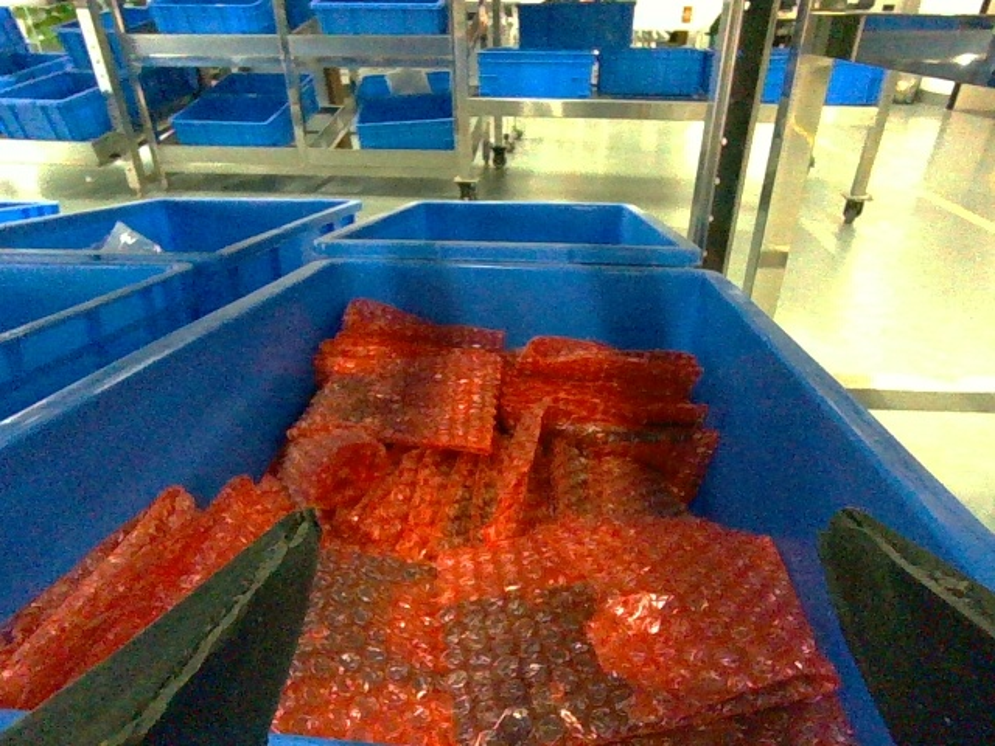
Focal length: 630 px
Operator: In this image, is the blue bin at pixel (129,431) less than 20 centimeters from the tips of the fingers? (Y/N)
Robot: N
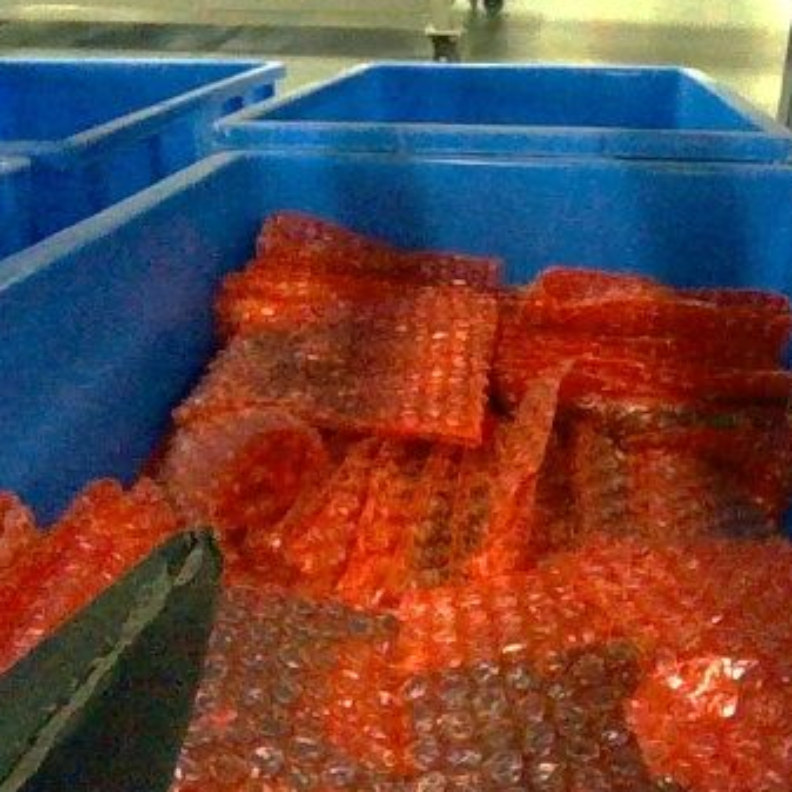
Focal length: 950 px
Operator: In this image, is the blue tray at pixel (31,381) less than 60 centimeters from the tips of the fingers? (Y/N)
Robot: Y
